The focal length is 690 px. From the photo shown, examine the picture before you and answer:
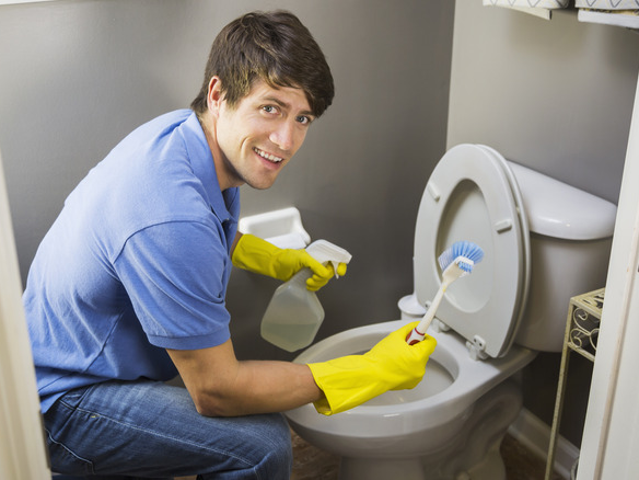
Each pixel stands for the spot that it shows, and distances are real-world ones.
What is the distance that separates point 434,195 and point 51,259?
0.86m

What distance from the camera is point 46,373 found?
1.20 meters

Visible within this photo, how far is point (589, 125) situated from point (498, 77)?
0.96ft

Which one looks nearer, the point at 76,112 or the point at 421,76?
the point at 76,112

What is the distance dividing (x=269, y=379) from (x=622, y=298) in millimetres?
562

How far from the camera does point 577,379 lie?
170 cm

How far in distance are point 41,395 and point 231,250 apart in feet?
1.82

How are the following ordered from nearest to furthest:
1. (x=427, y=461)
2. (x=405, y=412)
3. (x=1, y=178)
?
(x=1, y=178)
(x=405, y=412)
(x=427, y=461)

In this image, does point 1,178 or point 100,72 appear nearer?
point 1,178

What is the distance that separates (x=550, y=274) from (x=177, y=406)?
77 centimetres

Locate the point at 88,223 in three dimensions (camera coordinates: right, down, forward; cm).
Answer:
(-37, -3, 110)

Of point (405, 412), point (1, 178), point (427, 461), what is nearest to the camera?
point (1, 178)

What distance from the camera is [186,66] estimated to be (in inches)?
59.8

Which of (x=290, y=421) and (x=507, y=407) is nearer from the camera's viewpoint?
(x=290, y=421)

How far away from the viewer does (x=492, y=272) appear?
4.87 ft

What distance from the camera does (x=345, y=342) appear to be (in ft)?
5.46

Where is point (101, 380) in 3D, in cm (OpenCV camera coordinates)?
(-39, 25, 121)

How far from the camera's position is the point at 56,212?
151cm

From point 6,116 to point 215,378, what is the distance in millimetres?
716

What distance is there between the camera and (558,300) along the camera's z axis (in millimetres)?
1425

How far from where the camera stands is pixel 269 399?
1.18 meters

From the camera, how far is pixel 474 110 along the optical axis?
1807 millimetres

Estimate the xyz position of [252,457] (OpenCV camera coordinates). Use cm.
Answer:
(-11, 37, 118)
